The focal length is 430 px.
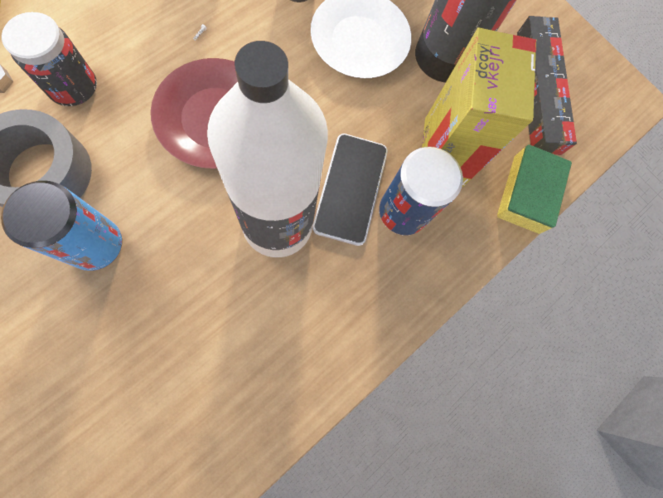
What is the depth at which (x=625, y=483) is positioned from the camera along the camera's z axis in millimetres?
1411

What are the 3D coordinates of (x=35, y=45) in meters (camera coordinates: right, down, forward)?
(-0.319, -0.219, 0.463)

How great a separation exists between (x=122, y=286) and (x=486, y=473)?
1328 millimetres

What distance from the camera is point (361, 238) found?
54.0cm

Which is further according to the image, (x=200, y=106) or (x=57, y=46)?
(x=200, y=106)

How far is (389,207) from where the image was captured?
0.51 m

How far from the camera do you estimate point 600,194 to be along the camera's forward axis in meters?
1.65

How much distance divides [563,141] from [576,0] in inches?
69.19

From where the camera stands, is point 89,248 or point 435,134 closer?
point 89,248

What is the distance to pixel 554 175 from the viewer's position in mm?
555

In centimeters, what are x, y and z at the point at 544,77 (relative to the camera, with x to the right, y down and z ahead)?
(29.2, -23.4, 58.8)

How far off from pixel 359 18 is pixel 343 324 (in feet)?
1.43

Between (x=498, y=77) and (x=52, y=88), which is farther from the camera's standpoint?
(x=52, y=88)

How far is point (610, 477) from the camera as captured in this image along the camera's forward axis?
4.629ft

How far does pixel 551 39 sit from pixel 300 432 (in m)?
0.62

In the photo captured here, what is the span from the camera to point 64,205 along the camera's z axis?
401 millimetres

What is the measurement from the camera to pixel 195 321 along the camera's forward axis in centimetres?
50.6

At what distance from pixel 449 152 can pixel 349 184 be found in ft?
0.43

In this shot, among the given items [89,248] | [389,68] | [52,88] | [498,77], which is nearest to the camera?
[498,77]

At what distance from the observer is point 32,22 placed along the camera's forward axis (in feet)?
1.54

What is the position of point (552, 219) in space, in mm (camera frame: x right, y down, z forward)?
(277, -37, 540)

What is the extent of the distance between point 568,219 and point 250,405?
59.80 inches

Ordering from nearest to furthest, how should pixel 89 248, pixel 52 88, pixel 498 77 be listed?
pixel 498 77 < pixel 89 248 < pixel 52 88
